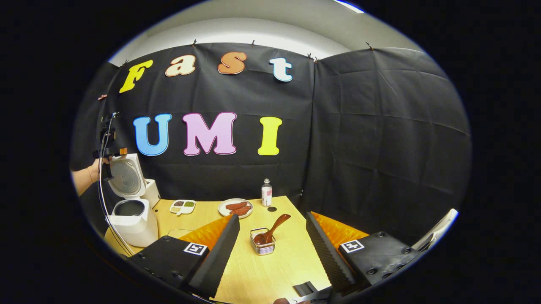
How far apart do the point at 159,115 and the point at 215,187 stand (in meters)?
0.702

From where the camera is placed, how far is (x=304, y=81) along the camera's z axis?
1007mm

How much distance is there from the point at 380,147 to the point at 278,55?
3.713ft

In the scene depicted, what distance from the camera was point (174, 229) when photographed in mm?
432

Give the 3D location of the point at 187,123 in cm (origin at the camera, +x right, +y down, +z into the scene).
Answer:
(-54.5, -23.4, 73.2)

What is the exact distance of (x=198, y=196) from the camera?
83.6 cm

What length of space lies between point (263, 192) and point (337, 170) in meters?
0.561

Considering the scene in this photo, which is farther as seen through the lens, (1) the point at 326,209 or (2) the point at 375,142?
(1) the point at 326,209

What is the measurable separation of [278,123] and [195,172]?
0.707 meters

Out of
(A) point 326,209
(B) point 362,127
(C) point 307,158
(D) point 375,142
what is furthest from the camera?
(C) point 307,158

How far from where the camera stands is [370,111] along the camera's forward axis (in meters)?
0.677

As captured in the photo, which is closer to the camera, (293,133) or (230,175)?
(230,175)

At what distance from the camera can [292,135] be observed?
102.2 centimetres

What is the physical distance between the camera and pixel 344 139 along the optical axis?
0.861 metres

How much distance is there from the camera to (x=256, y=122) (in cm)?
90.1

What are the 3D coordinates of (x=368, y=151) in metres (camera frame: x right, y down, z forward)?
(0.624, -0.027, 0.710)

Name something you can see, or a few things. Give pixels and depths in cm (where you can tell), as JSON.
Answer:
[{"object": "desk", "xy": [262, 270]}, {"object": "chopstick holder", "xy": [262, 247], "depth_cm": 36.6}]

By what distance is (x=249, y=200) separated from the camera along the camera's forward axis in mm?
820
